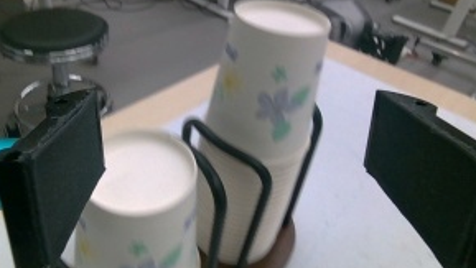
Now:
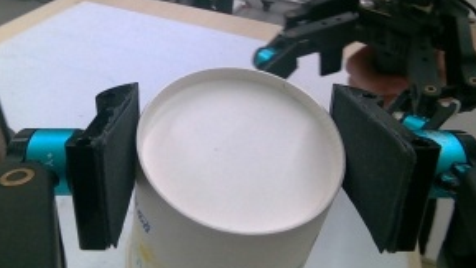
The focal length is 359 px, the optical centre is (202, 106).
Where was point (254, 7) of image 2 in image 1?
[421, 58]
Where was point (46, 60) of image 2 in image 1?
hidden
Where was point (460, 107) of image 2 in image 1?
out of view
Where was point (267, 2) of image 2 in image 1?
[439, 56]
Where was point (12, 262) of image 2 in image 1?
on the gripper
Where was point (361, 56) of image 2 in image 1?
out of view
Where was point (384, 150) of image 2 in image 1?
on the gripper
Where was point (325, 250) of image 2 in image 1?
out of view
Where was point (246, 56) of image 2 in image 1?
out of view
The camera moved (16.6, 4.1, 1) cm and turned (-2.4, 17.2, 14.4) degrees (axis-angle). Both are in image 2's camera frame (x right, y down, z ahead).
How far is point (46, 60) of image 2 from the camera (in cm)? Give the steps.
Match in image 1: hidden, so can't triangulate
Depth by eye ≈ 45.5 cm
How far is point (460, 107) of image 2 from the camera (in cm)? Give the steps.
Match in image 1: out of view, so can't triangulate
Depth by eye ≈ 19.2 cm
